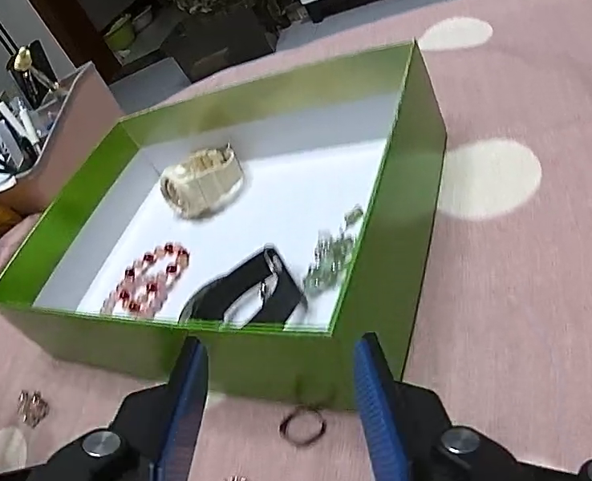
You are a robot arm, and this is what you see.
[request] Which is nearer to the camera, would you say: the surface at 1,244 or the surface at 571,304?
[reply] surface at 571,304
[request] Estimate the distance that separates the surface at 219,24 and the surface at 265,100. Measure in metres.
[reply] 1.53
[request] Which of the surface at 265,100 or the surface at 219,24 is the shorter distance from the camera?
[reply] surface at 265,100
